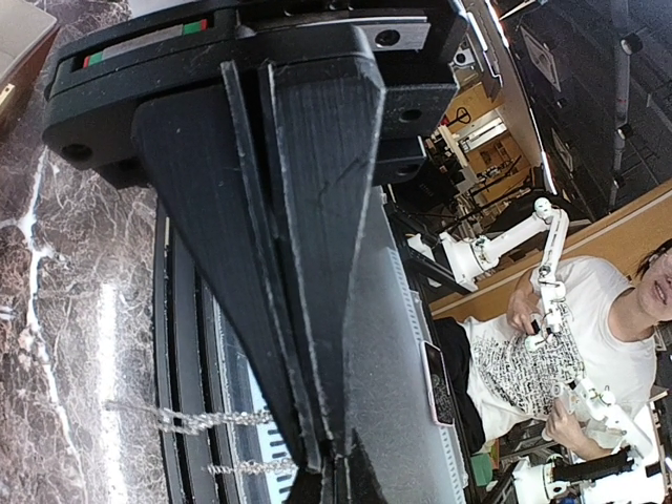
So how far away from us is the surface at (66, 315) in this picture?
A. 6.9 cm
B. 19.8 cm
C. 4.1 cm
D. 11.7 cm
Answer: B. 19.8 cm
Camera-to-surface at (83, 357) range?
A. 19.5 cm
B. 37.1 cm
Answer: A. 19.5 cm
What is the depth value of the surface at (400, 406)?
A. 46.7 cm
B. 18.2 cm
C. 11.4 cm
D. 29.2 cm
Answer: A. 46.7 cm
